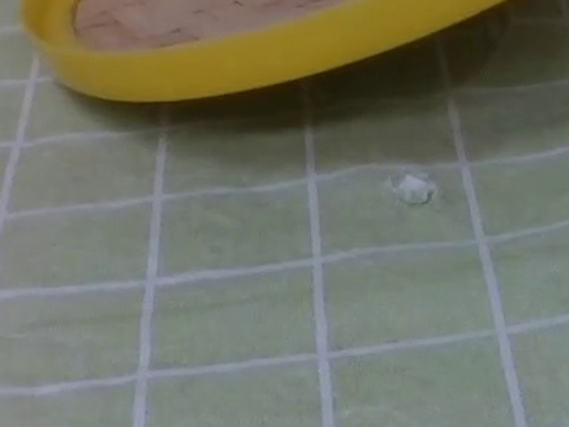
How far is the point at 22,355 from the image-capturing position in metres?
0.337

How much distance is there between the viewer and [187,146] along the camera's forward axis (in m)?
0.411

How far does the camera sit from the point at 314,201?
0.375m

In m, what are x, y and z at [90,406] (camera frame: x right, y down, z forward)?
(-0.047, 0.047, 0.321)

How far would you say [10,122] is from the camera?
43.2 cm

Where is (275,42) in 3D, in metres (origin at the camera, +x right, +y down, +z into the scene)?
(-0.002, -0.047, 0.370)

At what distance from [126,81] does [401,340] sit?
129mm

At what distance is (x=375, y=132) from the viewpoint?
40.7 cm

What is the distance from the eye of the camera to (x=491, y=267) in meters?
0.349

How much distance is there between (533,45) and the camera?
442mm

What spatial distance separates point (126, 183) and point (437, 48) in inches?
4.71

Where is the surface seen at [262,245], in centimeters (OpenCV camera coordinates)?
(-0.6, 0.9, 36.2)

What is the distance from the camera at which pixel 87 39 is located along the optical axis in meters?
0.443

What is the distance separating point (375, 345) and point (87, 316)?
0.076 meters

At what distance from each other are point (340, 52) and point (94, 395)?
0.380ft

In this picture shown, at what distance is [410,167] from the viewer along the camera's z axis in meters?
0.386

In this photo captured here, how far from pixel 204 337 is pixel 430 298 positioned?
2.33 inches
